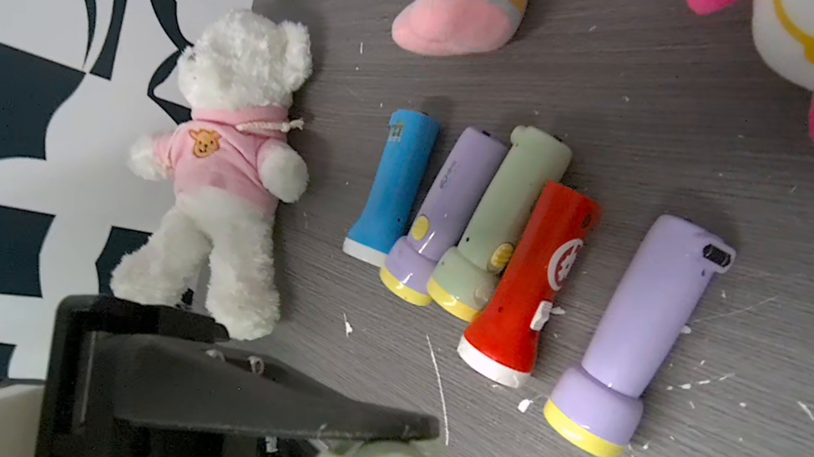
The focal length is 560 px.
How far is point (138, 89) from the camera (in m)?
0.690
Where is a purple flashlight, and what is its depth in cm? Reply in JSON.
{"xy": [595, 404], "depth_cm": 29.5}
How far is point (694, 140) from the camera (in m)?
0.308
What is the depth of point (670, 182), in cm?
31.6
